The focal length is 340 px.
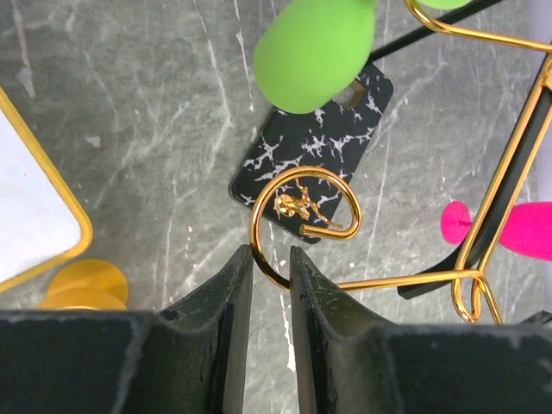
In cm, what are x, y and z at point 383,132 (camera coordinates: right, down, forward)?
(16.2, -11.5, 50.3)

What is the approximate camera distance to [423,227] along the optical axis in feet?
1.79

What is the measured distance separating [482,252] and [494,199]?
0.03m

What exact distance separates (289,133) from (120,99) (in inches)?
7.59

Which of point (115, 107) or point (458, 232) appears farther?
point (458, 232)

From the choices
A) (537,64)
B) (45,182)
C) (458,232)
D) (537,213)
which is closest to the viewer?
(45,182)

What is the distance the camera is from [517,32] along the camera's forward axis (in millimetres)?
632

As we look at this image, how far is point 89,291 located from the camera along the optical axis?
0.24 metres

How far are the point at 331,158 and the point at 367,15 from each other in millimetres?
222

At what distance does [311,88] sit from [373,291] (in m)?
0.34

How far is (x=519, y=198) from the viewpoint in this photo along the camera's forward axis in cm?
65.4

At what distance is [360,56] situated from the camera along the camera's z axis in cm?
25.3

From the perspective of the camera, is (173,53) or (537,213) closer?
(173,53)

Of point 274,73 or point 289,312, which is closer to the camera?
point 274,73

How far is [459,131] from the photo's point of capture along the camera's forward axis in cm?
57.3

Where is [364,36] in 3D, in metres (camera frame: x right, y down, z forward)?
(0.065, -0.125, 0.243)

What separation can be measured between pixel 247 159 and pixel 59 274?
23.0 cm

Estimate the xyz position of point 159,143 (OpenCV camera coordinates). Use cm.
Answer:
(-12.7, -7.2, 37.2)

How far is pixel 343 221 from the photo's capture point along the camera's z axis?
1.571ft

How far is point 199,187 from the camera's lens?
39.2cm

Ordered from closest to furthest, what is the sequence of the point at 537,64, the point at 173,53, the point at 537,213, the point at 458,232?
the point at 173,53 < the point at 537,213 < the point at 458,232 < the point at 537,64

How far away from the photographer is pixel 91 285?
345 mm

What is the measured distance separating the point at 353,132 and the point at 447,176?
21.8 cm
